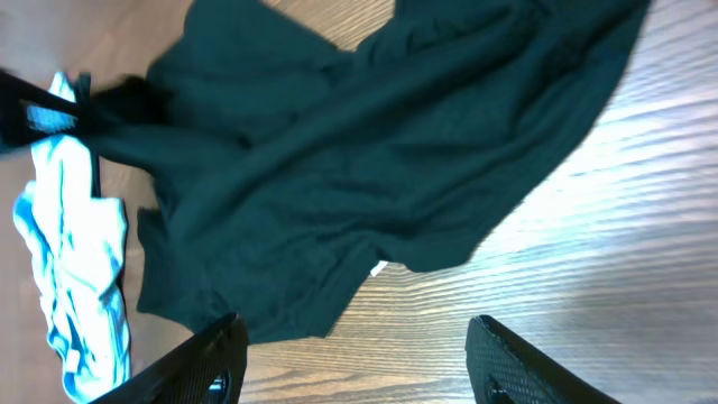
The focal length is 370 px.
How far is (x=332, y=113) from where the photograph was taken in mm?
307

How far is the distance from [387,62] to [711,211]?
23.0 centimetres

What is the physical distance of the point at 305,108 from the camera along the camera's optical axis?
35.1 cm

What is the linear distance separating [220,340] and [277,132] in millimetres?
308

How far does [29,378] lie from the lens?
0.758m

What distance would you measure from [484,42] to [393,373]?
25.8cm

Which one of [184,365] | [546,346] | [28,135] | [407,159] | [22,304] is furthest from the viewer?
[22,304]

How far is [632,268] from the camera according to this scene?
8.51 inches

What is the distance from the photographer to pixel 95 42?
630 mm

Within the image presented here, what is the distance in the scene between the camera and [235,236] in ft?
1.335

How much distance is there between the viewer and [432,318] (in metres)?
0.284

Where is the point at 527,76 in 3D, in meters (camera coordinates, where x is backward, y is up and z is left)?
(-0.230, 0.078, -0.109)

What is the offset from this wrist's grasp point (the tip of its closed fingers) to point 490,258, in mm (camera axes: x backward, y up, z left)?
(-166, -7, -97)

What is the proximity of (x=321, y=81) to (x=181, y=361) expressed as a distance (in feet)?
1.016

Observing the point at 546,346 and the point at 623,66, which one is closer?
the point at 623,66

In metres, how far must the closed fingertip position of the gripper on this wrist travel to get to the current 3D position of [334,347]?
0.259

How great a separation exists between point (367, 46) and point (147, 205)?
1.297 ft

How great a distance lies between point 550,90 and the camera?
23.7cm

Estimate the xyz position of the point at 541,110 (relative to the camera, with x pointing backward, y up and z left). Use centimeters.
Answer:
(-24.1, 6.0, -12.3)

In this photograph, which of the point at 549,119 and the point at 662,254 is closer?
the point at 662,254

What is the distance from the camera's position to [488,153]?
0.853 ft

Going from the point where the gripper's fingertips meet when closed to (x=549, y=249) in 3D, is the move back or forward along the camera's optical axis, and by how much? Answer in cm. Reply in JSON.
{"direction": "forward", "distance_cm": 14.6}

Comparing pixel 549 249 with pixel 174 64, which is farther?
pixel 174 64

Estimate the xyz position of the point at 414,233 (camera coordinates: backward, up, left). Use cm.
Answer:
(-29.3, -2.7, -4.7)

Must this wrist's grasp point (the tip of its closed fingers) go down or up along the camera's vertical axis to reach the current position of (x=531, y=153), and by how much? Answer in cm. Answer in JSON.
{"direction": "up", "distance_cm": 6.7}

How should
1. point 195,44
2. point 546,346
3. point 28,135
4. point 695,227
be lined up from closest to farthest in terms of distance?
point 695,227
point 546,346
point 28,135
point 195,44

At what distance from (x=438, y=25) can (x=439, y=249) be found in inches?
6.74
